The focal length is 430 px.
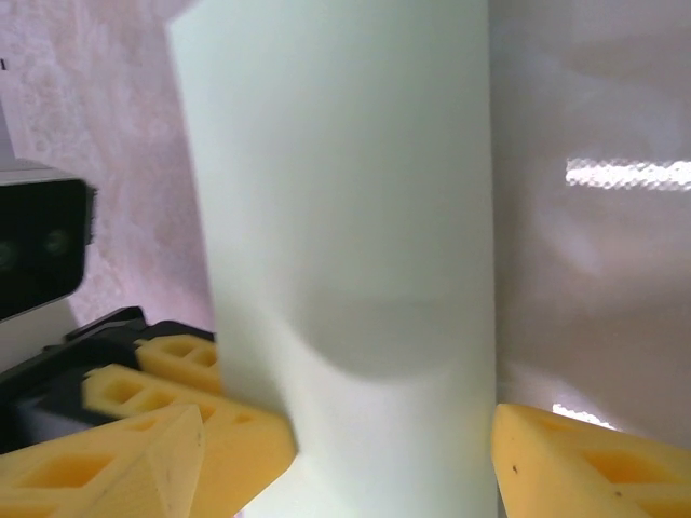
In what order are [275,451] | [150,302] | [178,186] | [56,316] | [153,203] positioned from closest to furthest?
[275,451] → [56,316] → [178,186] → [153,203] → [150,302]

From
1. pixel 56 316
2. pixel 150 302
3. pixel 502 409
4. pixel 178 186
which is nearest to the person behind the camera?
pixel 502 409

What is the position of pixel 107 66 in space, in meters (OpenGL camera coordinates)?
(-0.138, 0.114, -0.243)

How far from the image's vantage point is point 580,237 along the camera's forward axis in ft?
0.292

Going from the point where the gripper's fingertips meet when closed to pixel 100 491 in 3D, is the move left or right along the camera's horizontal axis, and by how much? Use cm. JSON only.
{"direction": "left", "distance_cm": 3.5}

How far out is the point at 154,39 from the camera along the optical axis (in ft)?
0.644

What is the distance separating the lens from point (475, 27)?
0.092m

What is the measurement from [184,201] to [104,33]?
0.114m

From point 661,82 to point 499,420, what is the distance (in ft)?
0.232

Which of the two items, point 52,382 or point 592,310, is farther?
point 52,382

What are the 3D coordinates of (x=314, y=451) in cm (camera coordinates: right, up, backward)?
(-0.9, -5.4, -12.1)

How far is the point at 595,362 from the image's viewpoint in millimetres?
92

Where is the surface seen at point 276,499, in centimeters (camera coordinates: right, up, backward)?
(-2.1, -7.0, -12.5)

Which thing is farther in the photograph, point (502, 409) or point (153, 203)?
point (153, 203)

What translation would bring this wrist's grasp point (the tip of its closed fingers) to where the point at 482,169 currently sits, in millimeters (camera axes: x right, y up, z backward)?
(31, 57, -5)

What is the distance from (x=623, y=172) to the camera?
0.081 metres

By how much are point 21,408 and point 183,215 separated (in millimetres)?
122

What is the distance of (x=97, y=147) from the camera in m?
0.286

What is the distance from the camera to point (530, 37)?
87 mm

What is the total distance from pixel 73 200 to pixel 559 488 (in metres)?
0.136

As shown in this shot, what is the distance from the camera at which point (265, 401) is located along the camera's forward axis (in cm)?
12.9

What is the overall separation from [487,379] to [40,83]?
1.364ft

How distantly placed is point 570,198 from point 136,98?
223 mm

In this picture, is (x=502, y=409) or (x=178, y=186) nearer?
(x=502, y=409)

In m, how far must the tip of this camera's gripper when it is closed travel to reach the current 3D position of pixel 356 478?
0.032

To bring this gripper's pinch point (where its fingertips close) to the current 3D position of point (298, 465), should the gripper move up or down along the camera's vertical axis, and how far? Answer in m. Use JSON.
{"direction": "down", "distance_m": 0.024}

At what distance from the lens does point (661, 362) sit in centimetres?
8.3
